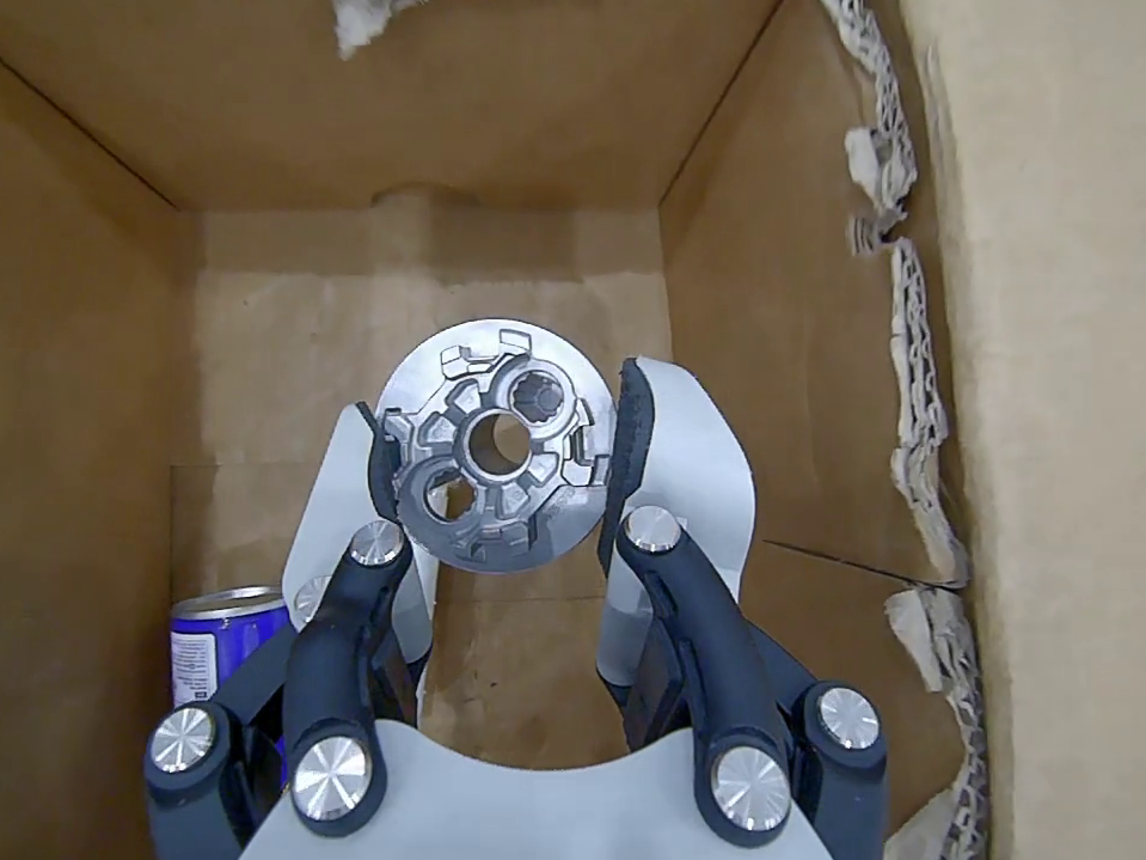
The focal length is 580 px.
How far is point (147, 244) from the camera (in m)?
0.230
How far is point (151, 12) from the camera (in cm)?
14.1
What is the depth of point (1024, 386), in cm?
9.6
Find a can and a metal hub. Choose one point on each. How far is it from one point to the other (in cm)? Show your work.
Can: pixel (215, 630), depth ≈ 19.4 cm
Metal hub: pixel (476, 380), depth ≈ 11.8 cm
Gap across the image ≈ 12.6 cm
Depth gap = 19.4 - 11.8 = 7.6 cm
Total distance = √(gap across the image² + depth gap²) = √(12.6² + 7.6²) = 14.7 cm
